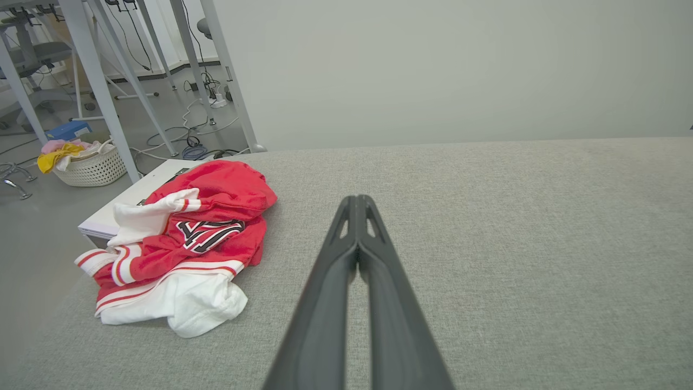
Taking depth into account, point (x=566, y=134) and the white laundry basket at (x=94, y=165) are 1623 millimetres apart.
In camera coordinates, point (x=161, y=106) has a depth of 1893 millimetres.
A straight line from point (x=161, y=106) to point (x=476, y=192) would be 2255 millimetres long.
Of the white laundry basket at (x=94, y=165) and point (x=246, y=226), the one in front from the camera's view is point (x=246, y=226).
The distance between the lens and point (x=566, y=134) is 644 millimetres.
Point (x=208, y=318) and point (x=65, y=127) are 1588 millimetres apart.
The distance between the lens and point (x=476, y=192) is 326 millimetres.
